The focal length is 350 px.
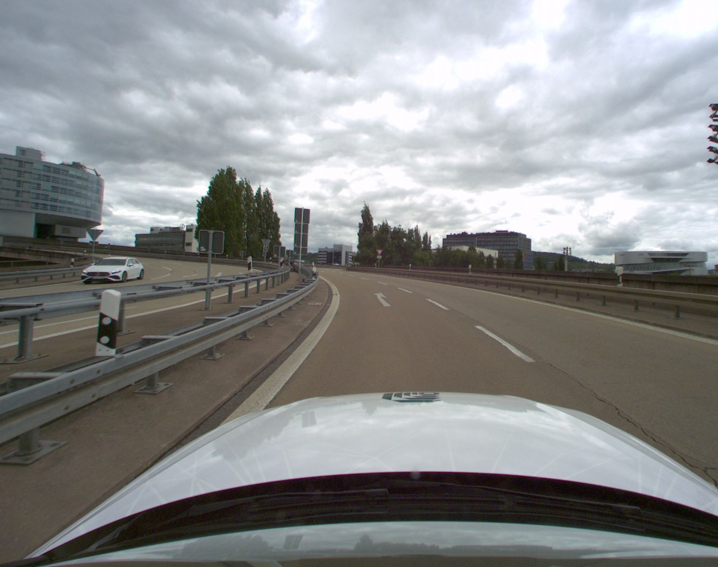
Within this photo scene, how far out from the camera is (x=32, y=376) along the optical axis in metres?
3.77

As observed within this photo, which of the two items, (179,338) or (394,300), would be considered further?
(394,300)

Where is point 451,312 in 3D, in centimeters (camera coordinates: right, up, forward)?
(281, -85, 1030)

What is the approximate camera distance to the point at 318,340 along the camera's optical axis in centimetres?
739

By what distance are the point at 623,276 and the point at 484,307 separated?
4.64 metres

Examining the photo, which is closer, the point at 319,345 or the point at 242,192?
the point at 319,345

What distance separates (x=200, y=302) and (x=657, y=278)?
43.2 feet

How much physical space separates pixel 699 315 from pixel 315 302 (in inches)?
453

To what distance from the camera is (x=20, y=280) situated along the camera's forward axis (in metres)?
22.3

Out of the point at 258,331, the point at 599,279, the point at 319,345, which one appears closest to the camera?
the point at 319,345

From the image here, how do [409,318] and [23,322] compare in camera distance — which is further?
[409,318]

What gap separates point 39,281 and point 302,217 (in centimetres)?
1537

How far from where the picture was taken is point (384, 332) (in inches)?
309

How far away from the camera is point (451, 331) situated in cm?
750

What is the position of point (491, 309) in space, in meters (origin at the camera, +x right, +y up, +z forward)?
(4.21, -0.81, 10.61)

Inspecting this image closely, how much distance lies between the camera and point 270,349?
21.1ft

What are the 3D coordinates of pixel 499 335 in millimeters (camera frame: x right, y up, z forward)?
(2871, -1052, 6850)

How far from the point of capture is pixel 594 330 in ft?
22.8

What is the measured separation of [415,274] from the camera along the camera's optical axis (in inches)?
1225

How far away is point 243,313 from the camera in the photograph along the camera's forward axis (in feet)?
23.3

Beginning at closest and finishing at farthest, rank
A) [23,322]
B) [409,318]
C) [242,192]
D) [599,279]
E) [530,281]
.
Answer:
[23,322]
[409,318]
[599,279]
[530,281]
[242,192]

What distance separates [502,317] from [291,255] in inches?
699

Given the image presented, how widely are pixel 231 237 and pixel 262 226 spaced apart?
24552 millimetres
